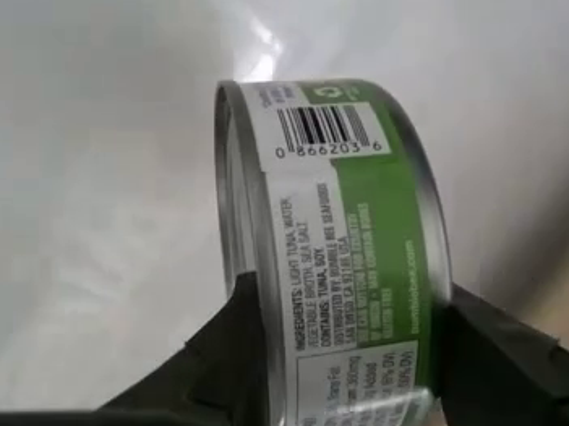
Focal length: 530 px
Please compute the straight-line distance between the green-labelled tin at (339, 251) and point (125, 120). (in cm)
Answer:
around 14.9 centimeters
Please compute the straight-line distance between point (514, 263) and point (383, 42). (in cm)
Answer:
around 15.3 centimeters
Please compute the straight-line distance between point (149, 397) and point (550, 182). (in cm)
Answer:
around 28.1 centimeters
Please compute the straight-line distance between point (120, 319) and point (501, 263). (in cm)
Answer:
around 20.7 centimeters
